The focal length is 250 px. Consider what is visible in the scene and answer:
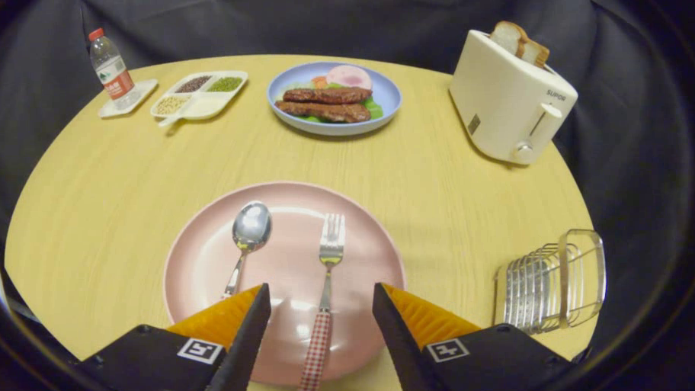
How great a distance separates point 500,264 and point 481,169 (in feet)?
0.514

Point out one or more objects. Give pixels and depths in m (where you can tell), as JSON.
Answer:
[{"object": "fork", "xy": [327, 297], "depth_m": 0.186}, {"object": "pink plate", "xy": [360, 259], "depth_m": 0.211}, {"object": "white toaster", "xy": [508, 102], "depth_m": 0.235}, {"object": "metal spoon", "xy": [249, 236], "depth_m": 0.203}, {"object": "wire cutlery holder", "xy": [552, 282]}, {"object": "water bottle", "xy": [111, 70]}]

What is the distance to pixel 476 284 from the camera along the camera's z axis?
0.208 metres

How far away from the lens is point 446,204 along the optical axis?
26.6cm

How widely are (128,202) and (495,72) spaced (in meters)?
0.503

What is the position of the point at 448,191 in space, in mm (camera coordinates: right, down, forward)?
(122, -4, 278)

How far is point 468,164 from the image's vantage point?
0.312 m

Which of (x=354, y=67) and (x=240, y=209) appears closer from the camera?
(x=240, y=209)

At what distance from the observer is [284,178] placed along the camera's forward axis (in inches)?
10.32

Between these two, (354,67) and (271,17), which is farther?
(271,17)

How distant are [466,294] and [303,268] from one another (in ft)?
0.522

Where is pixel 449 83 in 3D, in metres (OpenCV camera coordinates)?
(0.228, -0.273, 0.449)

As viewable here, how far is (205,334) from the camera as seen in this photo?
0.077 meters

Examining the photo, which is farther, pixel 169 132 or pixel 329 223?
pixel 169 132

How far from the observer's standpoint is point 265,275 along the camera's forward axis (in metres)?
0.192

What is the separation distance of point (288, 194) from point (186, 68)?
504 mm

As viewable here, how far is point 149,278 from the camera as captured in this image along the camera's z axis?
0.542ft

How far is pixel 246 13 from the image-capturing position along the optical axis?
40.0cm
